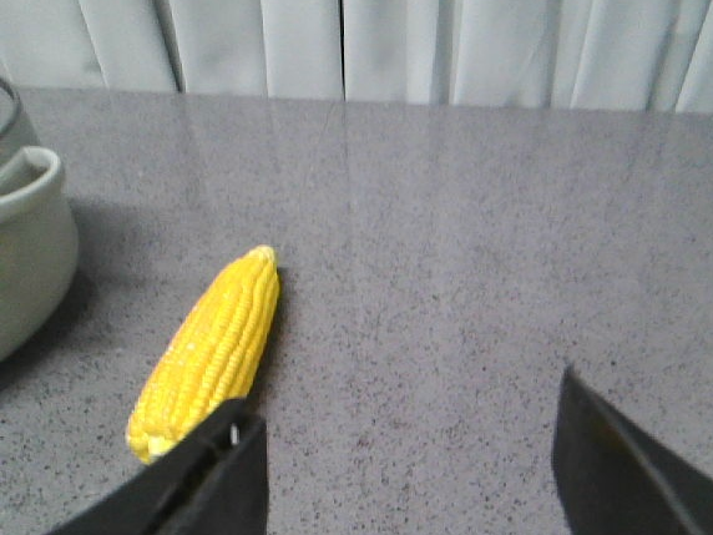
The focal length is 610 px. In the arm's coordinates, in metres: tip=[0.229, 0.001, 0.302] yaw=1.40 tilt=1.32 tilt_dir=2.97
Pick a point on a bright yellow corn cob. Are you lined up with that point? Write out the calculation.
Bright yellow corn cob: pixel (206, 367)
Spot straight below the gripper: below the image
Gap right in the image ≈ -0.107 m
Gap up in the image ≈ 0.160 m
Image right, in the arm's axes = (cos(yaw), sin(yaw)) = (cos(1.40), sin(1.40)) = (0.170, 0.985)
Image up, in the arm's axes = (-sin(yaw), cos(yaw)) = (-0.985, 0.170)
Move = gap right × image right + gap up × image up = -0.107 × (0.170, 0.985) + 0.160 × (-0.985, 0.170) = (-0.176, -0.078) m
Goal = tip + move = (0.229, 0.001) + (-0.176, -0.078) = (0.053, -0.077) m
Distance to move = √((-0.176)² + (-0.078)²) = 0.193 m
Lined up (within 0.02 m)? 0.193 ≥ 0.02, so no
